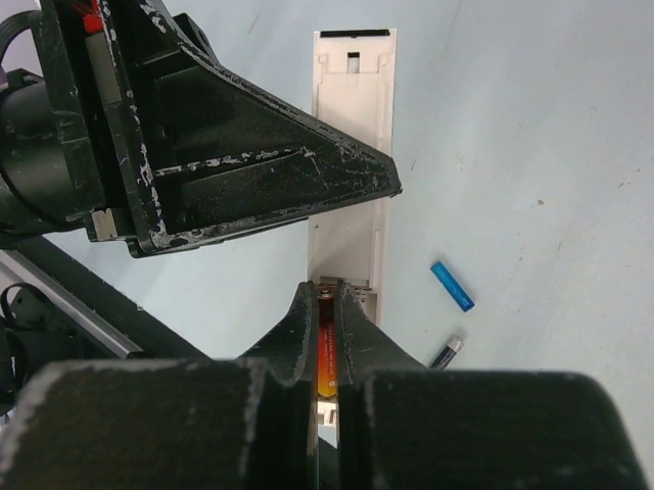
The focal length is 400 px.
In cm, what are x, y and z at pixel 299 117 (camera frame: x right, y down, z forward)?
(-1.1, -4.4, 13.5)

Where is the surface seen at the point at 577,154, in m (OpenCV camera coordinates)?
(0.192, -0.072, 0.308)

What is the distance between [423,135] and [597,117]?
134 millimetres

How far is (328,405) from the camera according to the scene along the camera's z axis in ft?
0.40

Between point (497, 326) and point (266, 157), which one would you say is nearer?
point (266, 157)

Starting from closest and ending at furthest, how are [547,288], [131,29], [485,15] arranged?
[131,29]
[547,288]
[485,15]

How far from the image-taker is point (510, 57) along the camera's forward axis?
33.8 centimetres

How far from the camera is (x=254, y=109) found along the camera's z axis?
13.6cm

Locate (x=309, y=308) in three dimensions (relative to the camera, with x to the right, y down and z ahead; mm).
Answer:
(-6, 18, 115)

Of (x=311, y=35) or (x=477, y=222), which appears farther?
(x=311, y=35)

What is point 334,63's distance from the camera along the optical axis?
0.458 feet

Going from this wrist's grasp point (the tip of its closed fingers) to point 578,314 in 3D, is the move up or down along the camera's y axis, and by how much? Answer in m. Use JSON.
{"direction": "down", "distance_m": 0.032}

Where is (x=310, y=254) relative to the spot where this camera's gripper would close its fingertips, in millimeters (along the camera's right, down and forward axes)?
(-7, -14, 3)

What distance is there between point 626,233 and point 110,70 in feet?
1.09

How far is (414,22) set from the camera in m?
0.37

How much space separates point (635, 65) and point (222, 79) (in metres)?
0.34

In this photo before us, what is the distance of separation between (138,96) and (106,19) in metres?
0.02

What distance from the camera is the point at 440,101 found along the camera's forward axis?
0.35 metres

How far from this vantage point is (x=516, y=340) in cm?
29.5

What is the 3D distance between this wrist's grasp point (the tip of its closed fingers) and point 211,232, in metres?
0.05

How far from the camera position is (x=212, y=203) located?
5.46 inches

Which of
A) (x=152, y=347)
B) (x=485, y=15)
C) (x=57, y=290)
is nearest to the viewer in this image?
(x=485, y=15)

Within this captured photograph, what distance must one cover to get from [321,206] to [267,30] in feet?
1.18

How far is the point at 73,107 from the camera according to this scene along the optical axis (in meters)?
0.12

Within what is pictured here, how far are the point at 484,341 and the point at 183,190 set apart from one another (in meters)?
0.25

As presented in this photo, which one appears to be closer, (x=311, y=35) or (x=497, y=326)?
(x=497, y=326)

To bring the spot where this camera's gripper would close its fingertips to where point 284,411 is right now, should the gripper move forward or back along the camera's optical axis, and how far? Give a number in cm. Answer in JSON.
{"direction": "back", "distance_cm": 10.3}
